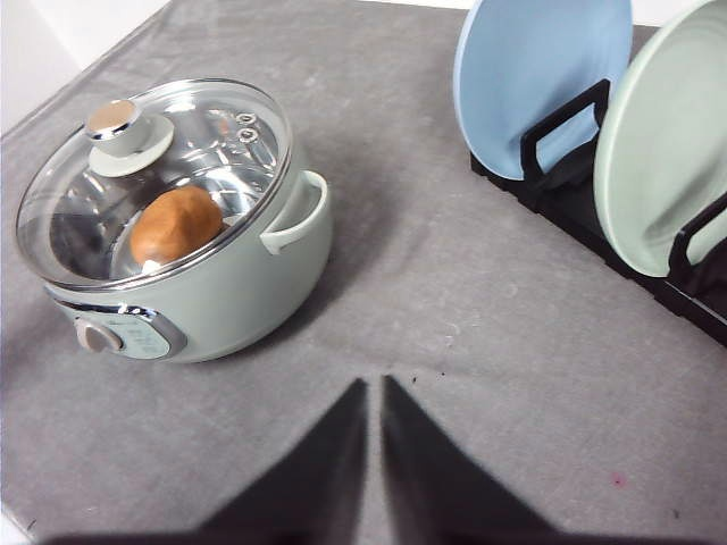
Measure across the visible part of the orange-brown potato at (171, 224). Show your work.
Physical span ~ 8.1 cm
Edges: (131, 245), (214, 204)
Span in the image = sqrt((214 - 131)**2 + (245 - 204)**2) = 93 px
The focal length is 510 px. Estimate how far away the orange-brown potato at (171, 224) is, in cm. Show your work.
Distance from the camera = focal length * physical span / span in the image = 510 * 8.1 / 93 = 44.4 cm
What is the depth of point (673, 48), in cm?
34.2
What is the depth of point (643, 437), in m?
0.36
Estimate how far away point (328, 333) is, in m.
0.46
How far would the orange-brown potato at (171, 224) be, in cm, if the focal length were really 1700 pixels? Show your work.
Distance from the camera = focal length * physical span / span in the image = 1700 * 8.1 / 93 = 148.1 cm
